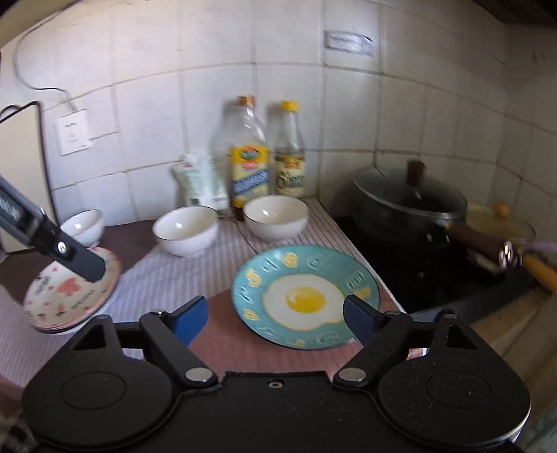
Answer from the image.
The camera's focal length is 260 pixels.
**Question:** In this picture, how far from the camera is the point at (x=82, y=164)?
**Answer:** Approx. 455 mm

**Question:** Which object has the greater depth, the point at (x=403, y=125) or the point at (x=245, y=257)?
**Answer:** The point at (x=403, y=125)

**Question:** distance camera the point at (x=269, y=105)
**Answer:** Approx. 492 mm

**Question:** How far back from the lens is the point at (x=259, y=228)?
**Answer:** Approx. 442 mm

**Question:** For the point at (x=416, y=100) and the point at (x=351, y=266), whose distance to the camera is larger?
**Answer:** The point at (x=416, y=100)

